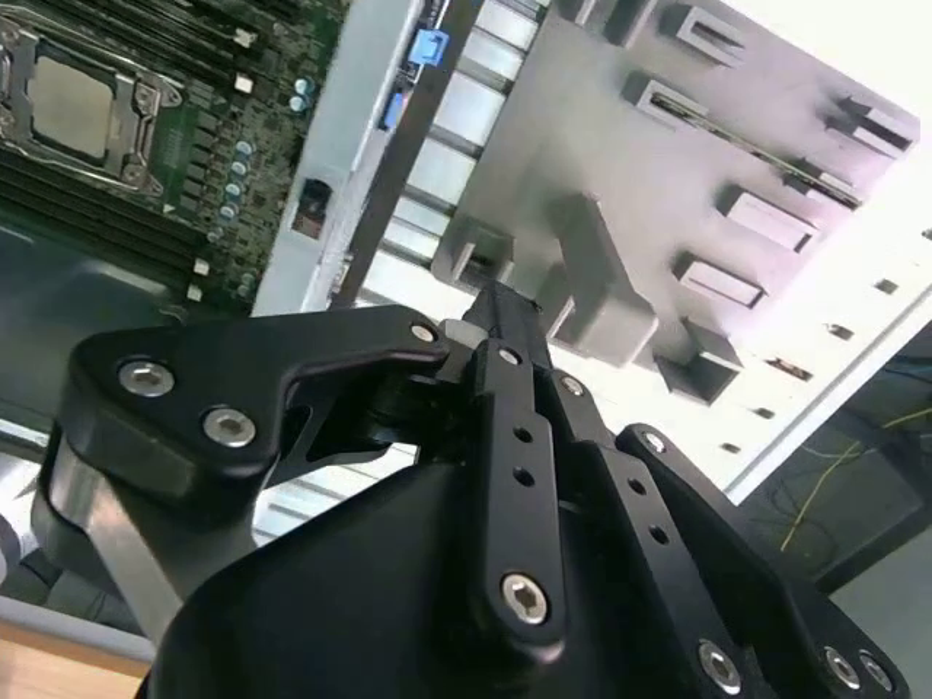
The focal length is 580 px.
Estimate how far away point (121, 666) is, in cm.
86.8
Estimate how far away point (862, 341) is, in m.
0.398
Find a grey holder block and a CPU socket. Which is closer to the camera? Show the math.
Grey holder block: at (701, 379), depth ≈ 39.0 cm
CPU socket: at (82, 105), depth ≈ 31.2 cm
Compare the depths: 31.2 < 39.0
Closer to the camera: CPU socket
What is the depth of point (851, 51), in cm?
30.5
